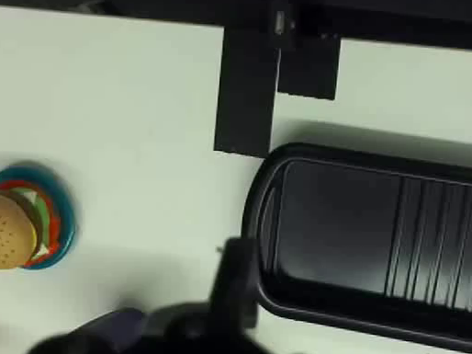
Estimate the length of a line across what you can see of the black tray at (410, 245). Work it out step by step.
Physical size ≈ 15.1 cm
Opposite edges: (387, 336), (414, 161)
Size in the image = √((414 − 387)² + (336 − 161)²) = 177 px
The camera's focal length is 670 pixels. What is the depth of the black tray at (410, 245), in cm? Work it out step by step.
Distance = focal length × physical size / size in the image = 670 × 15.1 / 177 = 57.2 cm
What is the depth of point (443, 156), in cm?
56.0
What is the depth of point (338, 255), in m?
0.594
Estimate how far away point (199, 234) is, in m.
0.620
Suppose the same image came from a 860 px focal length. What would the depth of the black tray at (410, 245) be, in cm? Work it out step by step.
Distance = focal length × physical size / size in the image = 860 × 15.1 / 177 = 73.4 cm
